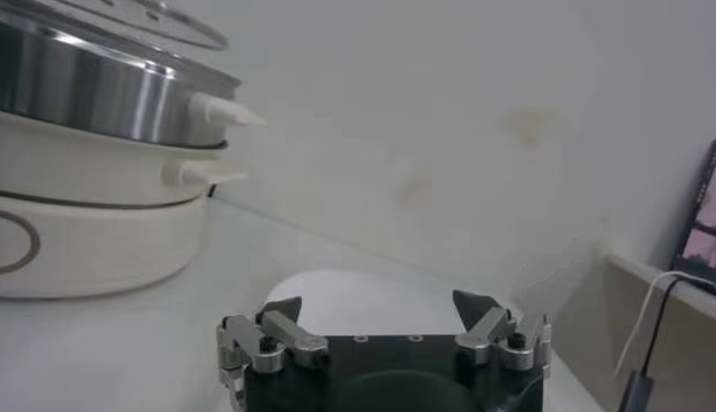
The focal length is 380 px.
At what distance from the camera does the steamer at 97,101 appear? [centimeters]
Estimated at 27.3cm.
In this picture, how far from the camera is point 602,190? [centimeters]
Estimated at 69.7cm.
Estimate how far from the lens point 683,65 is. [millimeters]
About 657mm from the camera.
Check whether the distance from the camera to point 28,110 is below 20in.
Yes
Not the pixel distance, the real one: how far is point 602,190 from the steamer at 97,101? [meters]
0.774m or so.
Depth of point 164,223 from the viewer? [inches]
Somewhere near 13.8in.
